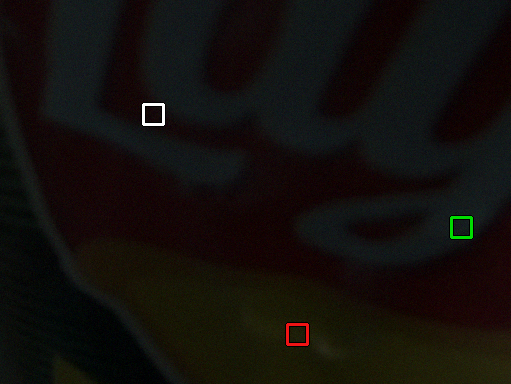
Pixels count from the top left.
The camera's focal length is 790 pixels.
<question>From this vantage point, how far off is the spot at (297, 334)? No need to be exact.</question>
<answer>The camera's distance to the spot at (297, 334) comes out to 51 mm.</answer>
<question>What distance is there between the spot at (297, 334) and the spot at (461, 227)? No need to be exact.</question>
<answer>The spot at (461, 227) lies at a distance from the spot at (297, 334) of about 12 mm.</answer>
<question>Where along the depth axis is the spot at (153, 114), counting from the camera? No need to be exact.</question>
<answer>Along the camera's viewing axis, the spot at (153, 114) is 45 mm out.</answer>
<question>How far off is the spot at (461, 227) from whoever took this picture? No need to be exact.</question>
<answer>The spot at (461, 227) has a depth from the camera of 46 mm.</answer>
